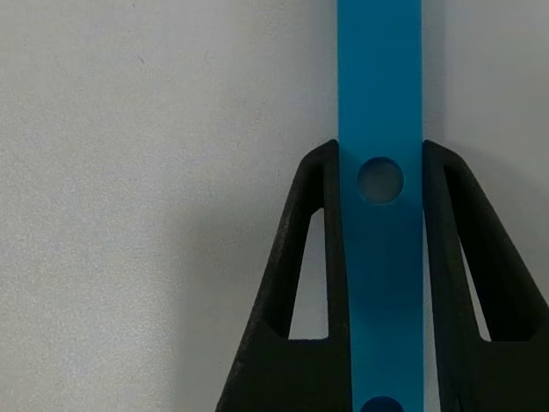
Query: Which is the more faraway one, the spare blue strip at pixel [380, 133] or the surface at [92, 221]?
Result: surface at [92, 221]
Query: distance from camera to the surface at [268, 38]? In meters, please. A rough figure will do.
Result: 0.14
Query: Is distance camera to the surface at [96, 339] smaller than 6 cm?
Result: nope
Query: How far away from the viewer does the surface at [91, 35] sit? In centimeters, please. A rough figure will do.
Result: 14
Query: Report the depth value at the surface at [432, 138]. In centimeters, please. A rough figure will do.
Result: 13
